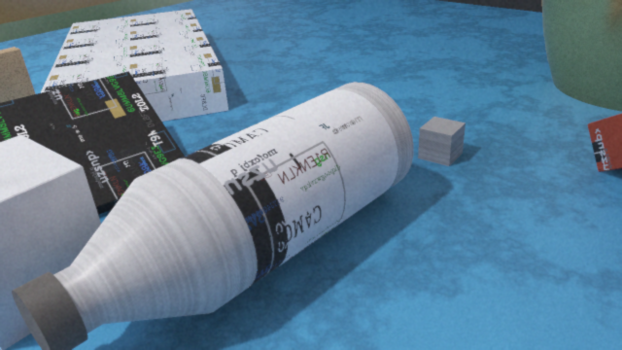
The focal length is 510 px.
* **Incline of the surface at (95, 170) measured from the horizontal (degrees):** 28
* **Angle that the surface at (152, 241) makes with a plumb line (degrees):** 43
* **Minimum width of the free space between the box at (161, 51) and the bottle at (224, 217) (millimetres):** 139
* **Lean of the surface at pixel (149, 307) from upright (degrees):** 13
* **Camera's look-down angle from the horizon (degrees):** 30
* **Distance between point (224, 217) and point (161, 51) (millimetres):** 324
